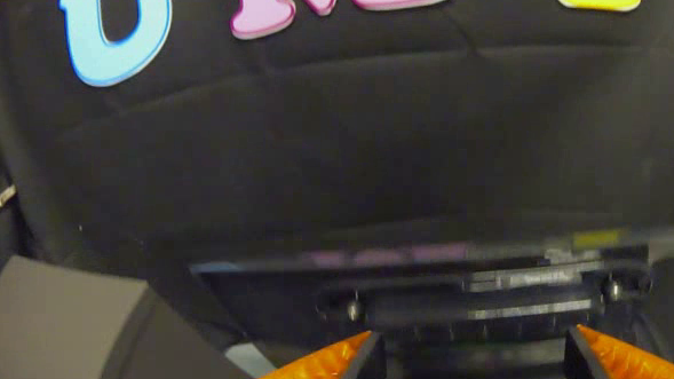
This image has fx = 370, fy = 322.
Query: Find the real distance, not the image one, between the surface at (658,78) and the surface at (611,202).
[A] 30.2 centimeters [B] 20.4 centimeters
Result: A
Query: What distance is the surface at (492,13) from the camera at?
[A] 46.1 centimeters [B] 80.1 centimeters
Result: A
Query: What's nearer the camera in this picture, the surface at (390,54) or the surface at (212,118)?
[A] the surface at (390,54) [B] the surface at (212,118)
Result: A
Query: depth of the surface at (611,202)
[A] 37.7 centimeters [B] 58.9 centimeters
Result: B
Query: Need depth of the surface at (658,78) from the camera.
[A] 43.6 centimeters [B] 68.7 centimeters [C] 27.7 centimeters [D] 17.6 centimeters
Result: A
Query: What's the depth of the surface at (324,366) in this frame?
[A] 25.1 centimeters [B] 101.9 centimeters [C] 50.6 centimeters [D] 12.5 centimeters
Result: D
Query: how far away is the surface at (612,70) from the camera in this shot
[A] 30.9 centimeters [B] 45.7 centimeters
Result: B
Query: how far is the surface at (324,366) from the surface at (492,13) in real life
[A] 216.4 centimeters [B] 54.8 centimeters [C] 108.9 centimeters
Result: B
